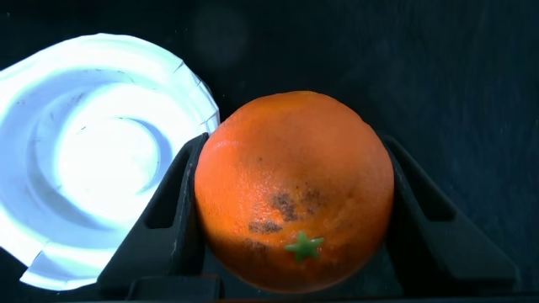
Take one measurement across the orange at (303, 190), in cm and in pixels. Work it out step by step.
Physical size: about 6.2 cm
Opposite edges: (198, 207), (393, 177)
Size in the image = sqrt((393 - 198)^2 + (207 - 177)^2) = 197 px
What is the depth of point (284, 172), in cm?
7.5
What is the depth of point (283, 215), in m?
0.073
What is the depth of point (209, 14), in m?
0.148
